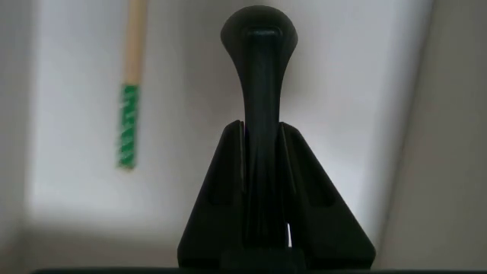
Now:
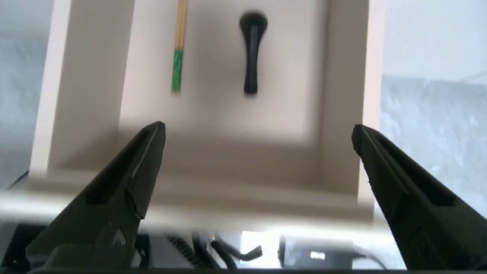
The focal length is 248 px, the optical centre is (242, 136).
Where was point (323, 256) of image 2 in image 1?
out of view
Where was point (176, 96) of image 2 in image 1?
[131, 171]
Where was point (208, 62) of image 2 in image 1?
[187, 108]
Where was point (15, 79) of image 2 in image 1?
out of view
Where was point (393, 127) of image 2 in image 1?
hidden
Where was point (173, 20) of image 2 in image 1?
[116, 23]
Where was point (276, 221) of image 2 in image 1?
out of view
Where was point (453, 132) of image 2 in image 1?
out of view
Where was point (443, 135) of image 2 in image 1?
out of view
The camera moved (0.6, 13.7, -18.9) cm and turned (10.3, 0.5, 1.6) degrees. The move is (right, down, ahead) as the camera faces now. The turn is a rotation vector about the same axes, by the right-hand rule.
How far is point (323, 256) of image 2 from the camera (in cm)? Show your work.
Match in image 1: out of view, so can't triangulate
Estimated depth ≈ 77.1 cm
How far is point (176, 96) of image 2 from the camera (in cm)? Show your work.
Match in image 1: (131, 171)
Lens distortion: small
Without the rotation = (131, 171) rotated by (-10.3, -0.5, -1.6) degrees = (125, 222)
Disparity in y = 222 - 96 = 126 px
Pixels from centre = 222 - 136 = 86 px
Depth = (focal length · move down - pixels from centre · move ahead) / disparity = (248 · 13.7 - 86 · (-18.9)) / 126 = (3397.6 - (-1625.4)) / 126 = 5023 / 126 = 39.9 cm
